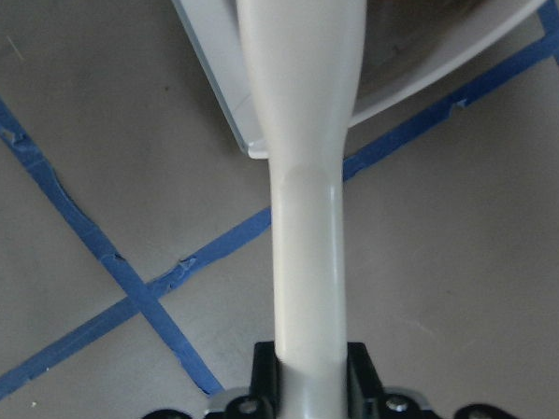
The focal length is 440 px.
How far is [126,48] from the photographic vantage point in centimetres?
18.4

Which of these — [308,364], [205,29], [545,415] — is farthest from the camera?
[545,415]

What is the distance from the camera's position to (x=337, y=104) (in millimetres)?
139

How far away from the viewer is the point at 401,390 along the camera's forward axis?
0.116 metres

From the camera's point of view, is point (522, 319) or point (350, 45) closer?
point (350, 45)

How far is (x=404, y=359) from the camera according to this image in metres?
0.242

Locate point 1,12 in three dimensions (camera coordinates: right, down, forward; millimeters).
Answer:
(-110, -78, 174)

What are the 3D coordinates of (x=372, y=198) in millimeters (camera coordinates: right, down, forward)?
(46, -6, 216)

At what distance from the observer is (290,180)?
13.8cm

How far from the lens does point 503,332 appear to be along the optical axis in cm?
24.7

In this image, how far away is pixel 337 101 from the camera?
0.454 ft

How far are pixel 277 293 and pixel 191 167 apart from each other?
0.085 m

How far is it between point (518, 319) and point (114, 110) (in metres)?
0.239

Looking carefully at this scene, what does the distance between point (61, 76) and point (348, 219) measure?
0.470 feet

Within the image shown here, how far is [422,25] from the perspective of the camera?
199mm

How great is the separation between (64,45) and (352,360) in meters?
0.166

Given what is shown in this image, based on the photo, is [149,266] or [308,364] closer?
[308,364]

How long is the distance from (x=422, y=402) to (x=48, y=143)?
6.90 inches

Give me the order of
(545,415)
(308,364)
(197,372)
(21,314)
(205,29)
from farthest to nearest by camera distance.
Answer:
(545,415) → (197,372) → (21,314) → (205,29) → (308,364)

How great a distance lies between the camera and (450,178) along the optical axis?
0.719ft

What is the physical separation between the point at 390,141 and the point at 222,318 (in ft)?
0.396

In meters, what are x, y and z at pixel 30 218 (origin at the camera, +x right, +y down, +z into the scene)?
(-0.112, 0.004, 0.196)

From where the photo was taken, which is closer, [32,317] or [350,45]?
[350,45]
